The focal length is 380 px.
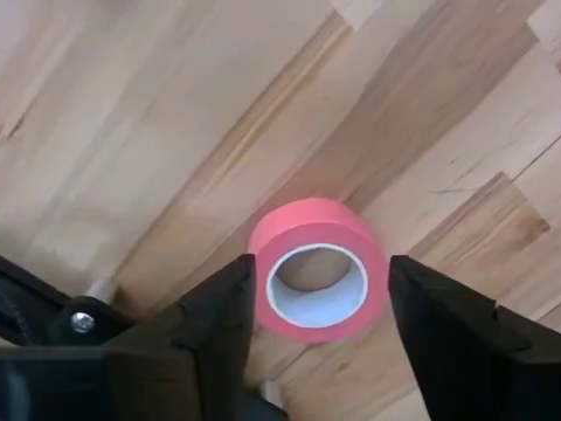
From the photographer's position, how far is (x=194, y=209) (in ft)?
0.552

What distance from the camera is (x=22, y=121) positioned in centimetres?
15.1

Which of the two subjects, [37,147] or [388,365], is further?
[388,365]

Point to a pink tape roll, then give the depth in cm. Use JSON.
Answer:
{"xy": [318, 284], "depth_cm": 18.6}

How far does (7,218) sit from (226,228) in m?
0.095

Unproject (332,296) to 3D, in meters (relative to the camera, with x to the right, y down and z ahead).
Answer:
(0.024, 0.040, 0.177)

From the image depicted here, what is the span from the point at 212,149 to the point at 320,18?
2.57 inches

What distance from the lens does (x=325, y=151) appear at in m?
0.160

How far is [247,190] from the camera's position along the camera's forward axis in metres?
0.165

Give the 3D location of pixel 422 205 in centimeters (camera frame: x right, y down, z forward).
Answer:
(6.5, -0.2, 17.1)

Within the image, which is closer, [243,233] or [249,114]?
[249,114]

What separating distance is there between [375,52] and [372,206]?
0.212 feet

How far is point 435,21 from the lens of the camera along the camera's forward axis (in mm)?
140

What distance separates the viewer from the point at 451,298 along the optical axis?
0.075m

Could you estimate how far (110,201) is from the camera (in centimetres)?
16.6

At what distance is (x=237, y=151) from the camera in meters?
0.158

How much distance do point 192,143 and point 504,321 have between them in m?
0.127

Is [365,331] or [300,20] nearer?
[300,20]
